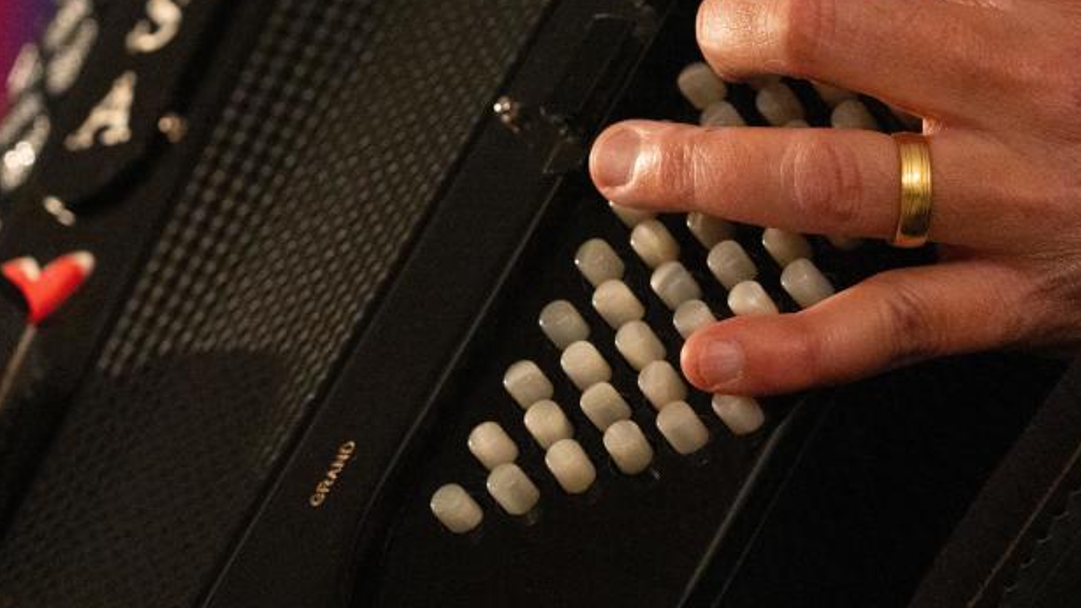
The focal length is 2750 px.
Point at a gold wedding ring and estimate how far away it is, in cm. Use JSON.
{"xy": [914, 190], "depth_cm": 51.3}
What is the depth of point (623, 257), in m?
0.544
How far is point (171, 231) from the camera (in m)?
0.616
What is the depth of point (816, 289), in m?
0.529
